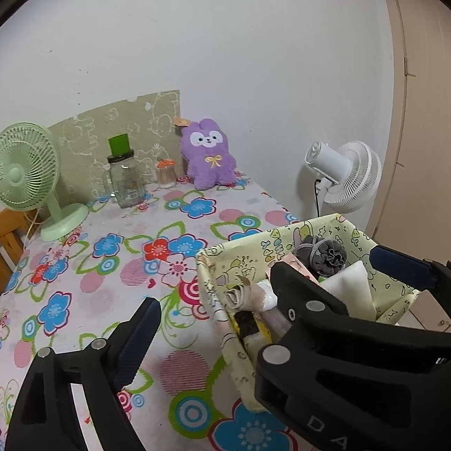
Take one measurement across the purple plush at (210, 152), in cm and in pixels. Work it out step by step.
Actual size ~ 12.0 cm
Opposite edges: (186, 160), (228, 148)
Size in the image = sqrt((228 - 186)**2 + (160 - 148)**2) = 44 px
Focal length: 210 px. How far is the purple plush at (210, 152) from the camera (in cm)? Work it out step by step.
Distance from the camera = focal length * actual size / size in the image = 210 * 12.0 / 44 = 57.3 cm
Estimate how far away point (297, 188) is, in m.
0.883
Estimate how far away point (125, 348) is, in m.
0.072
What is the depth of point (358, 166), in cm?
62.0
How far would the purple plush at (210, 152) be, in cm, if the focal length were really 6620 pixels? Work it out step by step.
Distance from the camera = focal length * actual size / size in the image = 6620 * 12.0 / 44 = 1805.5 cm
